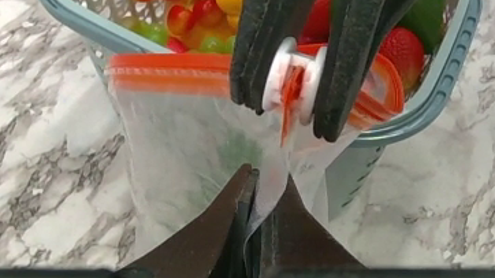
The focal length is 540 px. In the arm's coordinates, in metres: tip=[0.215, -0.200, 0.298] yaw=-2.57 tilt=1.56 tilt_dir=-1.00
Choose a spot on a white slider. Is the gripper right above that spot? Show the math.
White slider: at (286, 58)
Where the gripper would land: (260, 176)
Error right in the picture: about 0.003 m
Error up in the picture: about -0.008 m, after correcting for the viewing angle (in raw pixels, the point is above the landing spot)
Picture right, in the arm's axes = (cos(yaw), sin(yaw)) = (cos(-2.57), sin(-2.57)) = (-0.841, -0.541)
Picture up, in the arm's axes = (-sin(yaw), cos(yaw)) = (0.541, -0.841)
Move = error right * picture right + error up * picture up = 0.003 * (-0.841, -0.541) + (-0.008) * (0.541, -0.841) = (-0.007, 0.005) m
New position = tip + move = (0.215, -0.200) + (-0.007, 0.005) = (0.208, -0.195) m
Distance to move = sqrt((-0.007)^2 + 0.005^2) = 0.009 m
Lined up (within 0.02 m)? 0.009 < 0.02, so yes
